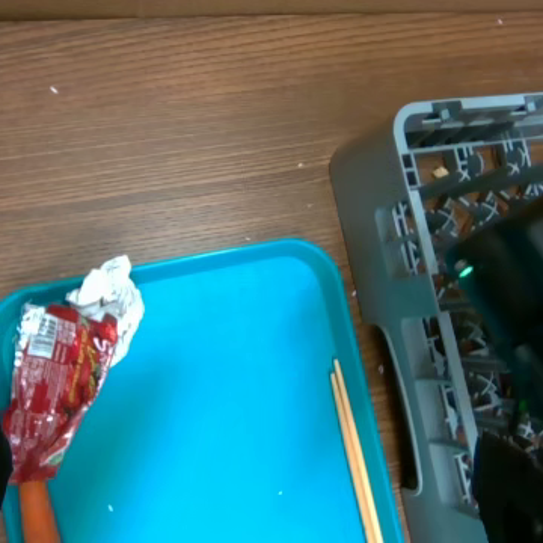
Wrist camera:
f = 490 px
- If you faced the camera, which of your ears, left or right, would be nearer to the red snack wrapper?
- right
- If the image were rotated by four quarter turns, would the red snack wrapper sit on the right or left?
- left
